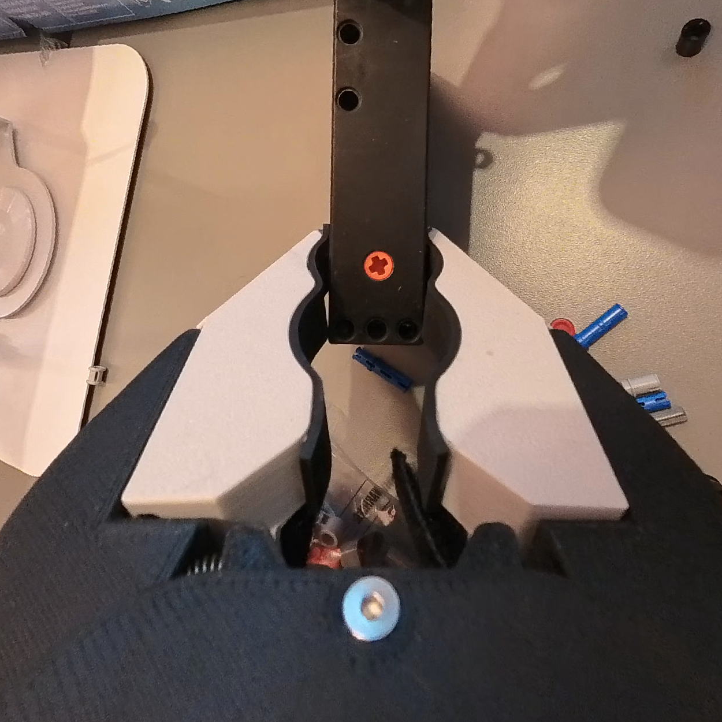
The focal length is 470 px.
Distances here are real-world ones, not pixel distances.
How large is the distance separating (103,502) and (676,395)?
0.146m

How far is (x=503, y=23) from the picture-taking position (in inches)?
5.86

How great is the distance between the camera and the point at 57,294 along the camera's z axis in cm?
24.6

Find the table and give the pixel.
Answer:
(661, 331)

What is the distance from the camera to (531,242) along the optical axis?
0.151m

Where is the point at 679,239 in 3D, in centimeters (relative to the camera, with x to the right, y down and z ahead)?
(9.7, -3.8, 13.3)

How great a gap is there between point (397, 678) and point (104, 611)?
0.033 metres

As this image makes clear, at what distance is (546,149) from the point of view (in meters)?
0.146

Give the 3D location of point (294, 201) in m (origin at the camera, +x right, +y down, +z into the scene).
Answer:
(-0.028, -0.069, 0.189)

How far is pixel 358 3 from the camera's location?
100mm

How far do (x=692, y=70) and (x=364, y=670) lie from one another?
0.175m

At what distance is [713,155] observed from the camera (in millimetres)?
128

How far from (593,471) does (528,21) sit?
0.518 feet

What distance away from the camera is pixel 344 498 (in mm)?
182

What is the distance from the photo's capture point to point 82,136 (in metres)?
0.237

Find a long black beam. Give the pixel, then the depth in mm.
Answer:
[379,138], 107 mm

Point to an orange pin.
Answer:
(379, 264)
